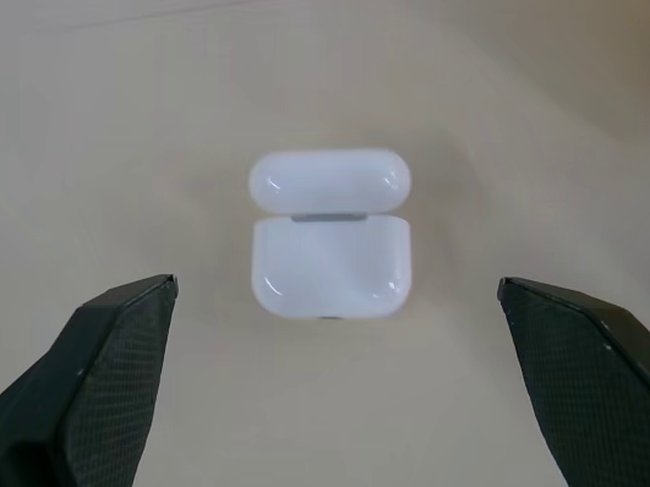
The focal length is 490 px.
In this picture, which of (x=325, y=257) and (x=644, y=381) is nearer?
(x=644, y=381)

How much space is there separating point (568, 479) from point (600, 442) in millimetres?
10

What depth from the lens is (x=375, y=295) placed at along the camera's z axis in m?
0.16

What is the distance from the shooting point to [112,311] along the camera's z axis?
7.2 cm

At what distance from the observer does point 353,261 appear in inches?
6.69

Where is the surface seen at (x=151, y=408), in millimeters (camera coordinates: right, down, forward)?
(-30, 28, 80)

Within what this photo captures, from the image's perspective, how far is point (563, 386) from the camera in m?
0.08

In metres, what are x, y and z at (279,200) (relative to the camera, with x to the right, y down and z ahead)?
(-0.017, -0.016, 0.181)

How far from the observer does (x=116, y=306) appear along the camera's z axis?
74 mm

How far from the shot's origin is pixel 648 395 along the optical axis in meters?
0.06

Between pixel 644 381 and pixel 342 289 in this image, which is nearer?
pixel 644 381

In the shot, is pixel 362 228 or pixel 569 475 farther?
pixel 362 228

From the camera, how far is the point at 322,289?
0.17 metres

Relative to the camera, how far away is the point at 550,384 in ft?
0.26

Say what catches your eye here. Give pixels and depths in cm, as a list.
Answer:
- white case (331,235): 17.4 cm

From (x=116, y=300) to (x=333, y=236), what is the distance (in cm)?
10.4
